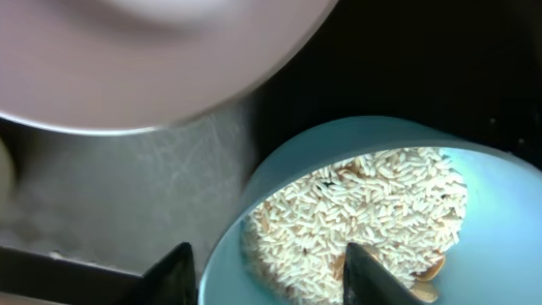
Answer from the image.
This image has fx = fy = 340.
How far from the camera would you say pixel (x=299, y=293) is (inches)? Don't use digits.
six inches
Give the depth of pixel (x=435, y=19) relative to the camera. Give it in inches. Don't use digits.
five inches
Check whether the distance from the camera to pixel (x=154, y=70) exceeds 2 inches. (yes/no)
yes
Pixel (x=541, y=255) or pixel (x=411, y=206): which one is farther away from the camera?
pixel (x=411, y=206)
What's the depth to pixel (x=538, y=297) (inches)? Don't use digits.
five inches
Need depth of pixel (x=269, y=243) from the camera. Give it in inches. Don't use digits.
six inches
